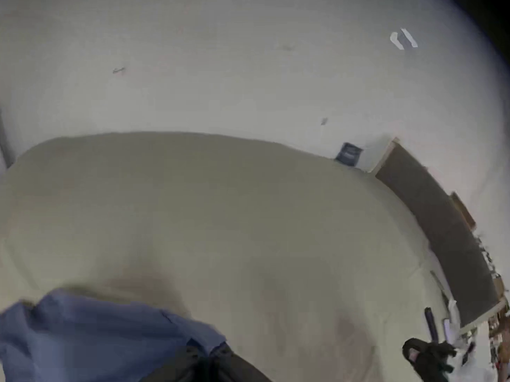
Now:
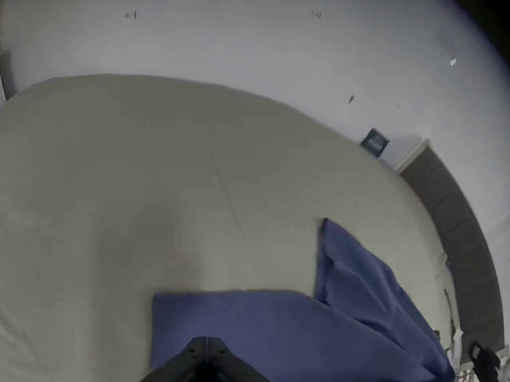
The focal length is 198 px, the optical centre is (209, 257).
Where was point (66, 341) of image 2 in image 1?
hidden
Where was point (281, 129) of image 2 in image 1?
[268, 177]
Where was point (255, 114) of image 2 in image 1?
[245, 167]
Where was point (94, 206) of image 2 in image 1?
[160, 282]
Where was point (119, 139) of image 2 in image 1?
[153, 219]
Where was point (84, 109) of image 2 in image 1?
[105, 186]
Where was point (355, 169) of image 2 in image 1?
[333, 194]
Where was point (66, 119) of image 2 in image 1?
[93, 198]
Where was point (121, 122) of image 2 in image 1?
[147, 200]
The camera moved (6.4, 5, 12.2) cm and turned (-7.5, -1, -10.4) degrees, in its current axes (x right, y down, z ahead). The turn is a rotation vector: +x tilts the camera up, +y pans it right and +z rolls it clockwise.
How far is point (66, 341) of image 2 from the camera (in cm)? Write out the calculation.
In image 1: hidden, so can't triangulate
Depth by eye ≈ 15.4 cm
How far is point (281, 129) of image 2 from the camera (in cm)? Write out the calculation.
In image 1: (268, 177)
Lens distortion: too large to triangulate
Depth by eye ≈ 45.2 cm
